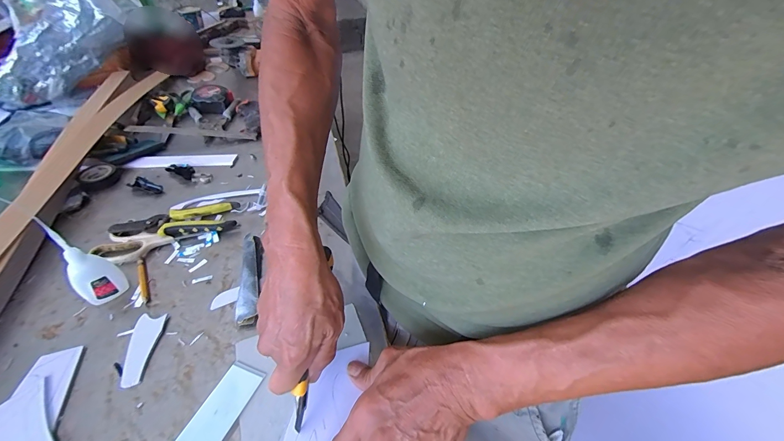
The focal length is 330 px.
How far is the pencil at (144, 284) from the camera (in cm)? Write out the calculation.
Opposite edges: (140, 258), (146, 304)
Real span across the view: about 6.1 cm
Span in the image = sqrt((146 - 140)^2 + (304 - 258)^2) = 46 px
Distance = focal length * real span / span in the image = 330 * 6.1 / 46 = 43.8 cm
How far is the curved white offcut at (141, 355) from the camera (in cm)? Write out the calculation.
Opposite edges: (152, 318), (122, 388)
Real span across the view: about 8.5 cm
Span in the image = sqrt((152 - 122)^2 + (388 - 318)^2) = 76 px
Distance = focal length * real span / span in the image = 330 * 8.5 / 76 = 36.9 cm
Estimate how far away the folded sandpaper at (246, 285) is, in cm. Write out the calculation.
Opposite edges: (253, 234), (244, 326)
Real span across the view: about 11.9 cm
Span in the image = sqrt((253 - 244)^2 + (326 - 234)^2) = 92 px
Distance = focal length * real span / span in the image = 330 * 11.9 / 92 = 42.7 cm
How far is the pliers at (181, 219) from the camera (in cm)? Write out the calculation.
Opposite edges: (108, 230), (238, 208)
Real span across the view: about 20.2 cm
Span in the image = sqrt((238 - 108)^2 + (230 - 208)^2) = 132 px
Distance = focal length * real span / span in the image = 330 * 20.2 / 132 = 50.5 cm
